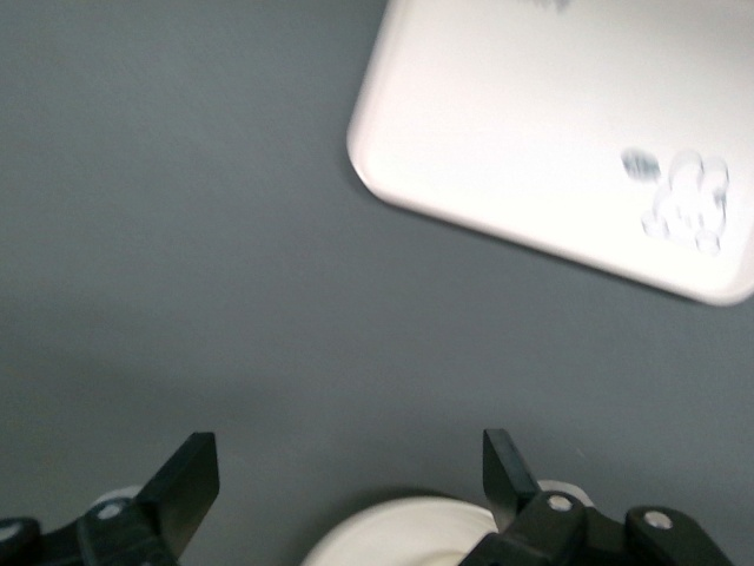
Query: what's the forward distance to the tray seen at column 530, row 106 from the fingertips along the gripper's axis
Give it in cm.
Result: Approximately 17.2 cm
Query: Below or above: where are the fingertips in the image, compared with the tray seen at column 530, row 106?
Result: Below
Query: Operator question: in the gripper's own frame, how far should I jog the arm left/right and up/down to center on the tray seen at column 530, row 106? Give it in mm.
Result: Right: 116 mm / up: 175 mm
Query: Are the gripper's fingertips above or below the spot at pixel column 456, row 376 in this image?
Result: Below
